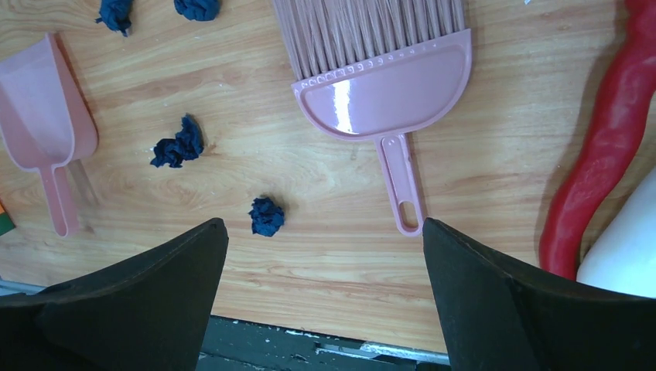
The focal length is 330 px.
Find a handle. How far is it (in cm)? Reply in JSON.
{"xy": [392, 148], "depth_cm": 23.8}
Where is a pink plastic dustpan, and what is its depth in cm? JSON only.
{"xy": [46, 123], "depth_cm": 38.5}
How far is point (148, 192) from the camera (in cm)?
36.3
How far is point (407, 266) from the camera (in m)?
0.27
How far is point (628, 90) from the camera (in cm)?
16.1
